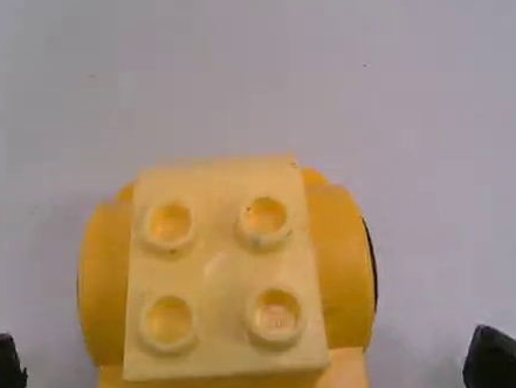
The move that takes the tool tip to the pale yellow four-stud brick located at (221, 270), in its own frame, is 0.00 meters to the left, 0.03 meters up and 0.01 meters back.
